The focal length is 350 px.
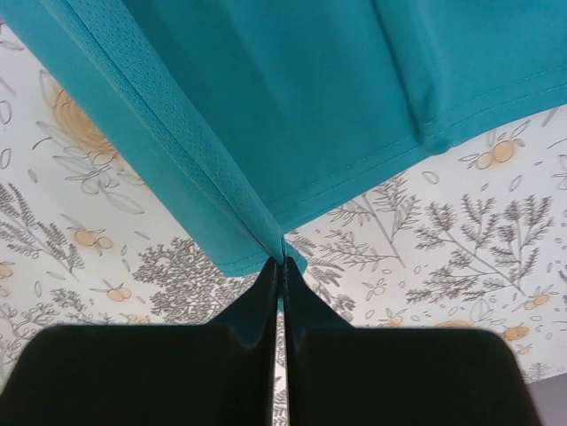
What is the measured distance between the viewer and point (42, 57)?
0.134m

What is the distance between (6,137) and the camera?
164 mm

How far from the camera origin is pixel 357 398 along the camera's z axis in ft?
0.097

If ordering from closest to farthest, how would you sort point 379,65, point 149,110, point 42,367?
point 42,367 → point 149,110 → point 379,65

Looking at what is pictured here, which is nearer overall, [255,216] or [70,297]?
[255,216]

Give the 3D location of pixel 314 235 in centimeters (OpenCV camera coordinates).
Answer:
(1.9, 1.1, 20.8)

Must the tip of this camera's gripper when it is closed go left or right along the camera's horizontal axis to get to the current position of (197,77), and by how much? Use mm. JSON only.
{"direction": "left", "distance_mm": 37}

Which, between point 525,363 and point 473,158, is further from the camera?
point 525,363

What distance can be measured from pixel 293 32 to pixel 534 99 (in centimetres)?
11.5

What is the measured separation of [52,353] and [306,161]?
0.155 metres

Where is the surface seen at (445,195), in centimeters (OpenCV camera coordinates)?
(9.2, -1.2, 19.8)

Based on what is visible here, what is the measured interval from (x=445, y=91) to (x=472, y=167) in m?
0.051

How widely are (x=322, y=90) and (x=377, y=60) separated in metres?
0.027

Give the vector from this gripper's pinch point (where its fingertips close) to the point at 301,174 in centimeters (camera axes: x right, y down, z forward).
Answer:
(1.1, -4.1, 3.2)

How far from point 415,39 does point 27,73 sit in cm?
16.8

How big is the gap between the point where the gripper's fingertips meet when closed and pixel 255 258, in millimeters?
16

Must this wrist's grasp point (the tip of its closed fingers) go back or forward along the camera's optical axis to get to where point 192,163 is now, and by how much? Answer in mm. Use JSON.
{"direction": "back", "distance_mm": 32}

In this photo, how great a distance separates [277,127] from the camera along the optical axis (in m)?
0.168

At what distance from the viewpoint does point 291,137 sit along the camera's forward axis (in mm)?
171

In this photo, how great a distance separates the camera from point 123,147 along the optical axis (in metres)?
0.152

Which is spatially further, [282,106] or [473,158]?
[473,158]

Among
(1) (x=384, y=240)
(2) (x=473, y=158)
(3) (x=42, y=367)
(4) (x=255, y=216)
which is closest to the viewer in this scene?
(3) (x=42, y=367)

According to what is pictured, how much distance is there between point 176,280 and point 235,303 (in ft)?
0.465

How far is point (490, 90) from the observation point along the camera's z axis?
16.0 cm

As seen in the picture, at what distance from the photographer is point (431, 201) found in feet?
0.655

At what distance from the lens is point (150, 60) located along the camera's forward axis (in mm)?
99

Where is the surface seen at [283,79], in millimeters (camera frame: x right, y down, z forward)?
(0, -62, 156)
